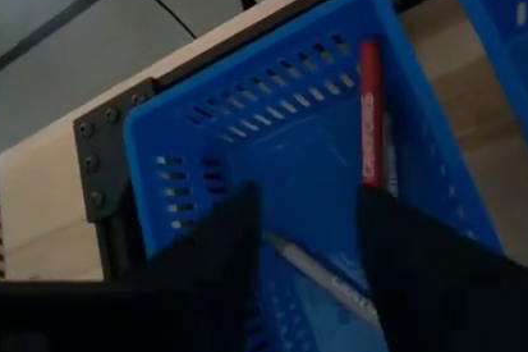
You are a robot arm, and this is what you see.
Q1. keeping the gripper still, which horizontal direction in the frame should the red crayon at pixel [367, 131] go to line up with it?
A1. left

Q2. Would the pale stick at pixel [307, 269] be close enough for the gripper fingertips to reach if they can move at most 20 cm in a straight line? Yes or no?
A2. Yes

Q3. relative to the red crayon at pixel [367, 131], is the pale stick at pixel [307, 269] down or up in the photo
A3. down

